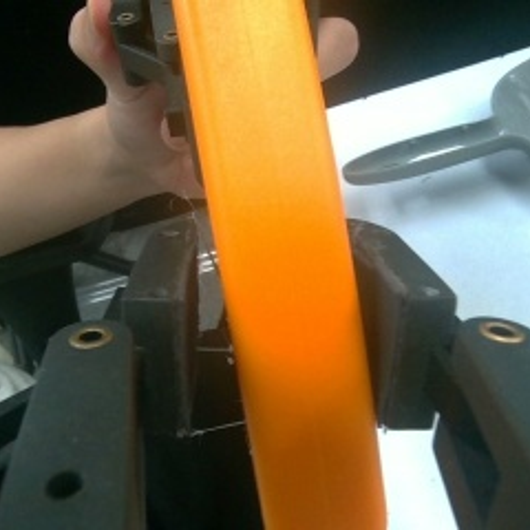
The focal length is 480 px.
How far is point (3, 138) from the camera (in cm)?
36.1
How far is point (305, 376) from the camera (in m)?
0.084
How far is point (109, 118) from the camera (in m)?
0.282
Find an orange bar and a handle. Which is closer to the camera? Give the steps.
Orange bar: pixel (248, 58), depth: about 8.0 cm
Handle: pixel (453, 146), depth: about 30.1 cm
Depths: 8.0 < 30.1
Closer: orange bar
